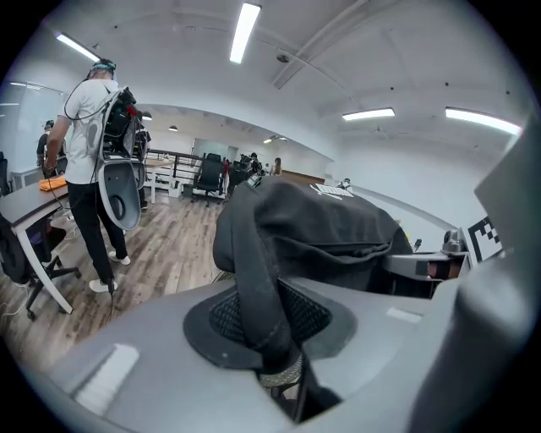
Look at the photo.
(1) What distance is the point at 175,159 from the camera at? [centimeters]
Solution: about 267.0 centimeters
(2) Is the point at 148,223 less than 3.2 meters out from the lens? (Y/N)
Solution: Y
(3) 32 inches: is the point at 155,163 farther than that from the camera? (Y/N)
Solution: Y
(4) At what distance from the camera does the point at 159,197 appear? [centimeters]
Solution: about 236.5 centimeters
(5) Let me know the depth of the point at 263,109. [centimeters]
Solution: about 277.9 centimeters
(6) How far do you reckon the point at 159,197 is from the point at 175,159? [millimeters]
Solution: about 1053 millimeters
